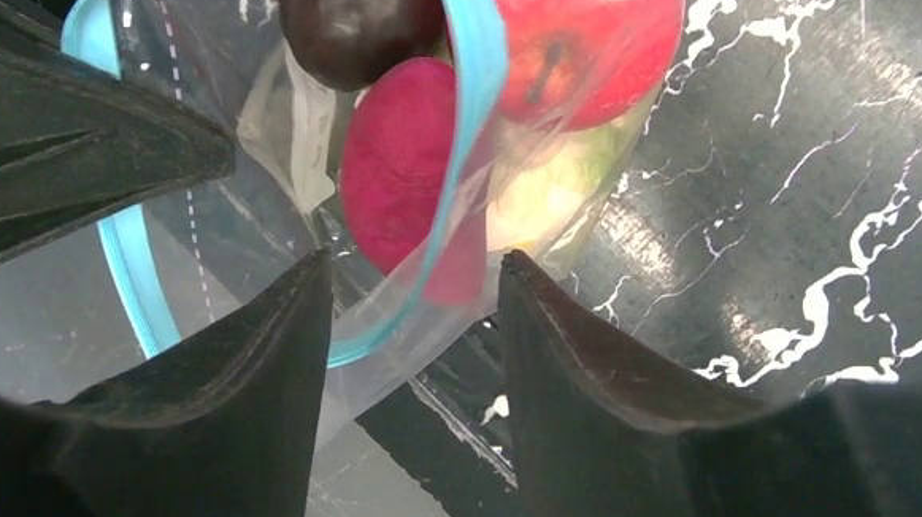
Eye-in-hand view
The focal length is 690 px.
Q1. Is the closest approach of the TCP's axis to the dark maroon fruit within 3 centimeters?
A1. Yes.

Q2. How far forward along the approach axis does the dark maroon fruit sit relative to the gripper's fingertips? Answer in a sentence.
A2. I'd say 10.1 centimeters.

